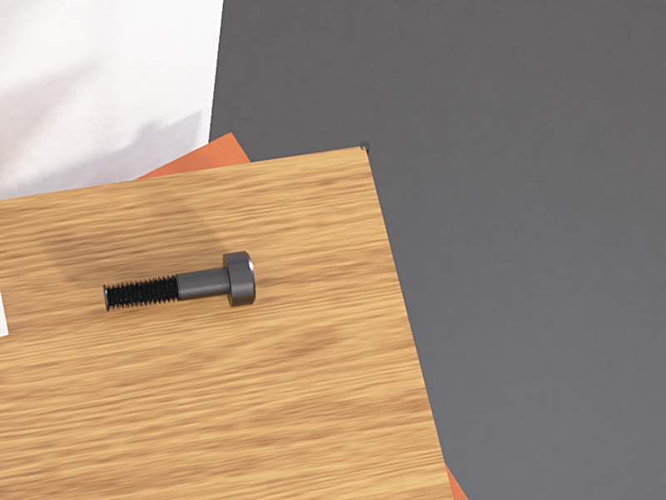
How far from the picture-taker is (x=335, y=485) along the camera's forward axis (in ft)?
3.610

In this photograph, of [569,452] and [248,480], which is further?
[569,452]

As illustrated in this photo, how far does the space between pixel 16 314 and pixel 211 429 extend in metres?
0.157

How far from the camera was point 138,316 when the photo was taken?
1.131 meters

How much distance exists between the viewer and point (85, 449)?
1.090m

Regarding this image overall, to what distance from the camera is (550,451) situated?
2473 millimetres

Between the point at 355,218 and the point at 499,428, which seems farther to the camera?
the point at 499,428

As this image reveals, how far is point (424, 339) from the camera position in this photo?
2520 mm

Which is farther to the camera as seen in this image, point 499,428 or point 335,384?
point 499,428

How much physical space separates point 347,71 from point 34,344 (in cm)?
163.4

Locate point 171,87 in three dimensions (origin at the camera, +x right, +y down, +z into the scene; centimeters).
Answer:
(-17.7, -17.8, 177.7)

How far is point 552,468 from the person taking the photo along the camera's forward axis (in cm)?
246.2

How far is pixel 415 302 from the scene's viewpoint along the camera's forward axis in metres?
2.543

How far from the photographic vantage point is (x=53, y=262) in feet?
3.739

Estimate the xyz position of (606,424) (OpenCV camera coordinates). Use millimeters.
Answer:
(422, 269, 2501)

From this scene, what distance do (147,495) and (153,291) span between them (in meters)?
0.139

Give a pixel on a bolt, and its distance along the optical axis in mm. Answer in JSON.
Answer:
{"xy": [191, 286], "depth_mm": 1115}
